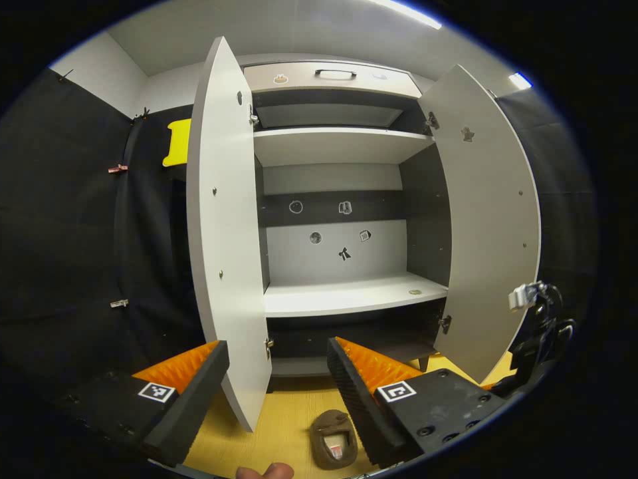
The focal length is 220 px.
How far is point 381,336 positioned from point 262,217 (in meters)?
0.562

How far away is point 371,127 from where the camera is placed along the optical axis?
27.68 inches

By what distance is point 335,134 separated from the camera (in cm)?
45.7

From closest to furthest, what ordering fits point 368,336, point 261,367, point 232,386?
1. point 232,386
2. point 261,367
3. point 368,336

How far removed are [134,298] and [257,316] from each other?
794mm

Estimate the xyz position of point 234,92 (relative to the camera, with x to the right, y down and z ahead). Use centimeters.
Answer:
(-12.8, -29.5, 26.6)

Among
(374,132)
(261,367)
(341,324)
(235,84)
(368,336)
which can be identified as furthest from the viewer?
(341,324)

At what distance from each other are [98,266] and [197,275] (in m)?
0.827

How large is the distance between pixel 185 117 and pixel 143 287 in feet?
3.262

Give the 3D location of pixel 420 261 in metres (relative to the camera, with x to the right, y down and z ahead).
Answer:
(0.337, 0.077, 0.642)

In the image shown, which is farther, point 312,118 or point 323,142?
point 312,118

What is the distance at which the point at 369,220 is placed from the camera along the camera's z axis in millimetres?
727

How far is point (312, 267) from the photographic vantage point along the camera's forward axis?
71.4 centimetres

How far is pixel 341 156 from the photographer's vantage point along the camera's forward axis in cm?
62.9

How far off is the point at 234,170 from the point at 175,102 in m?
1.068

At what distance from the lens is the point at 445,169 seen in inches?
17.90

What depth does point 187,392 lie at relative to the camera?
0.061 m

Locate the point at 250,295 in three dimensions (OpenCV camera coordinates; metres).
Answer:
(-0.108, 0.103, 0.318)

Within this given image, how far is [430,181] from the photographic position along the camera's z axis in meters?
0.543

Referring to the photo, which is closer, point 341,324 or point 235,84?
point 235,84

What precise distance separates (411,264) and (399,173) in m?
0.376

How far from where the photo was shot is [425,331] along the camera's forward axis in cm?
54.4

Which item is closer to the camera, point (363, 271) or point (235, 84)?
point (235, 84)
